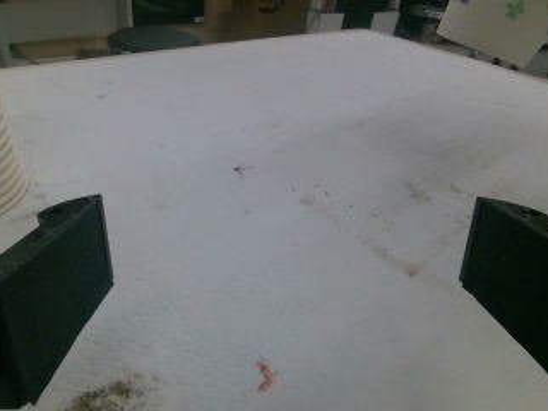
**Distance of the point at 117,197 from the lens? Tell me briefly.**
It's about 0.201 m away.

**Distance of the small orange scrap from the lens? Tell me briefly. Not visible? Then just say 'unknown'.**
It's 0.132 m away.

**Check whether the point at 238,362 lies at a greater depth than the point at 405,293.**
No.

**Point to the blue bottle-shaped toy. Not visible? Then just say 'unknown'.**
unknown

